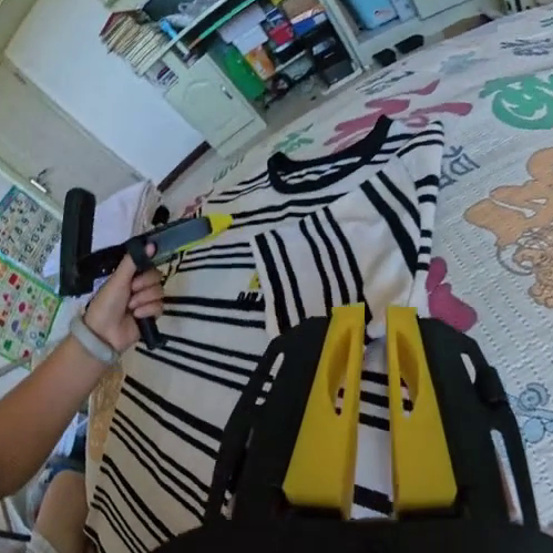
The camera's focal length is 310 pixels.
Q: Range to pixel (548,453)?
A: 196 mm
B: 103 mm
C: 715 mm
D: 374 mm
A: B
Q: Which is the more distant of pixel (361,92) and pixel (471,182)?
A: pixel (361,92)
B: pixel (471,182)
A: A
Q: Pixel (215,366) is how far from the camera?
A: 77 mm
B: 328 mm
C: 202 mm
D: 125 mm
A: B
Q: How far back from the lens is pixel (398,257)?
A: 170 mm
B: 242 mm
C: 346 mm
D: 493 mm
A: B
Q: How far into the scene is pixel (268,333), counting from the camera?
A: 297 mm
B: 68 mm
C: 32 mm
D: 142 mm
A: A
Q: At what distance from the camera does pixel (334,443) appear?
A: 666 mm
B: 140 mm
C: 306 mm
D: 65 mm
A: D
